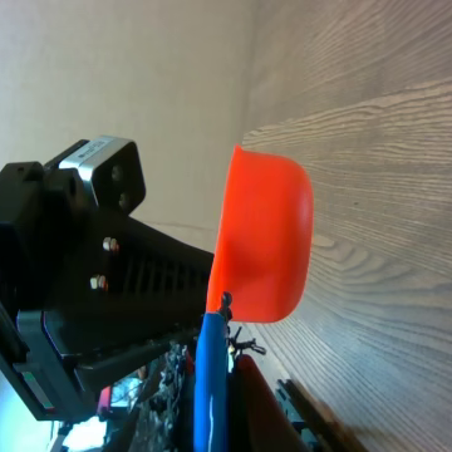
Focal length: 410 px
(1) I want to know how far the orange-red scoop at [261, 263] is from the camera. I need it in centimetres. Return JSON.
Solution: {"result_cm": 13}
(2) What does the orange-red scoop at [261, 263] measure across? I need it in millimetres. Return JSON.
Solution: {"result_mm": 32}
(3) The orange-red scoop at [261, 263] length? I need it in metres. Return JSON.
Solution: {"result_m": 0.06}
